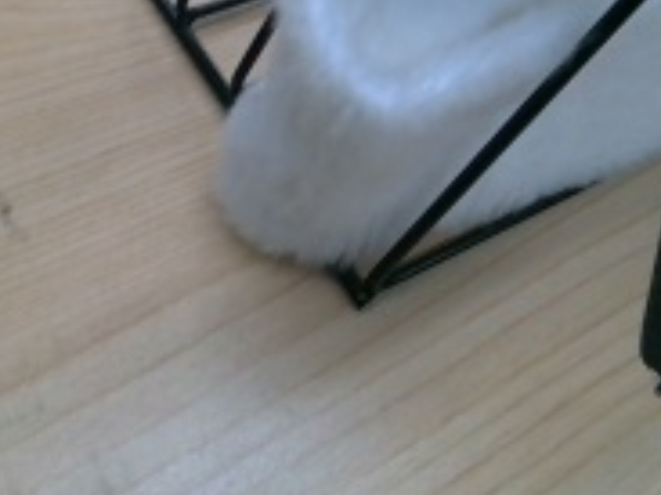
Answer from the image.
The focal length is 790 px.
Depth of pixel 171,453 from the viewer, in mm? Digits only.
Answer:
162
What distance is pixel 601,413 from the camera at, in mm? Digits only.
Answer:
182
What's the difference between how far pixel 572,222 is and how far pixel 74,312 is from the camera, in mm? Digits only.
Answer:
34
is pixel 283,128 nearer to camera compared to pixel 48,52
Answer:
yep
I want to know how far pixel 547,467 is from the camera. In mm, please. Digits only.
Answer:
174
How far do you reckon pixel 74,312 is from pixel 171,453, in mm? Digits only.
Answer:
38
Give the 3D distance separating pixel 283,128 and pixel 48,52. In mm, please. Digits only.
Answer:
97
